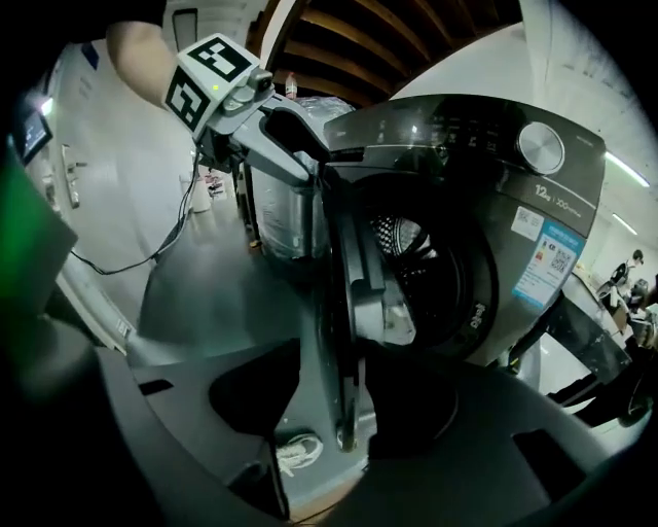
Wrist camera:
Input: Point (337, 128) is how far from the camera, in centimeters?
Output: Close to 33 cm.
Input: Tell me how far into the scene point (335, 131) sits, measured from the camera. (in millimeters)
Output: Roughly 335 mm from the viewpoint.
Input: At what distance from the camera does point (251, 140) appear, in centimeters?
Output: Approximately 12 cm.
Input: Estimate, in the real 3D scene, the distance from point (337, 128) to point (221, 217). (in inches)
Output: That's roughly 112 in.
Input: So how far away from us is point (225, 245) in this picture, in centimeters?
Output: It's about 148 cm away.
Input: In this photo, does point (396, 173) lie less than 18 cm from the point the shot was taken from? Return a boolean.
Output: false
